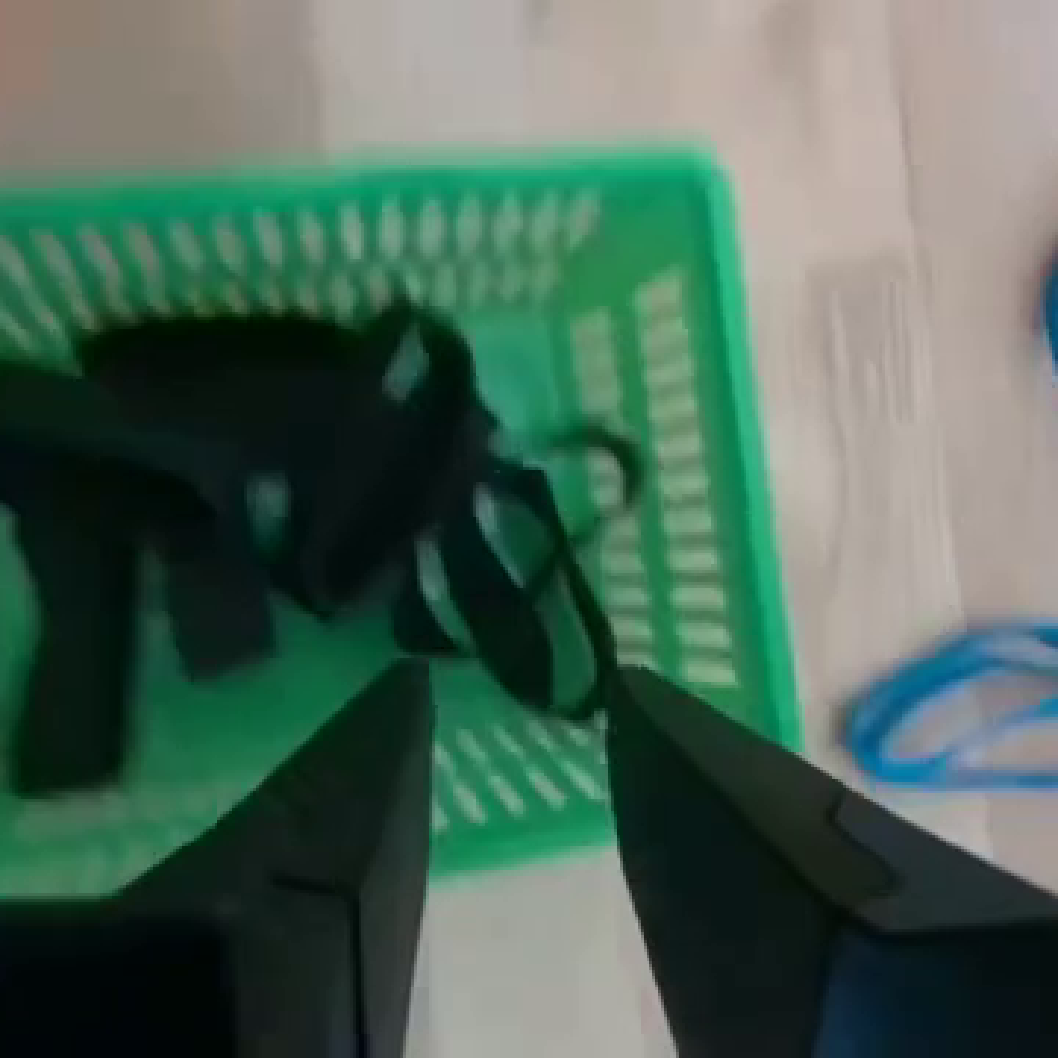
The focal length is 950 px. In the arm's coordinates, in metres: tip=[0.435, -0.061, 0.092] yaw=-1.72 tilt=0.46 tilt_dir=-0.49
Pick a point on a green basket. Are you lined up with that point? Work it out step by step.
Green basket: at (568, 248)
Where the gripper would land: (414, 652)
Offset right in the picture ≈ 0.025 m
Offset up in the picture ≈ 0.077 m
Picture right, in the arm's axes = (cos(yaw), sin(yaw)) = (cos(-1.72), sin(-1.72)) = (-0.149, -0.989)
Picture up, in the arm's axes = (-sin(yaw), cos(yaw)) = (0.989, -0.149)
Move = offset right × picture right + offset up × picture up = 0.025 × (-0.149, -0.989) + 0.077 × (0.989, -0.149) = (0.072, -0.036) m
New position = tip + move = (0.435, -0.061) + (0.072, -0.036) = (0.507, -0.097) m
Distance to move = √(0.072² + (-0.036)²) = 0.080 m
Lined up (within 0.02 m)? 0.080 ≥ 0.02, so no
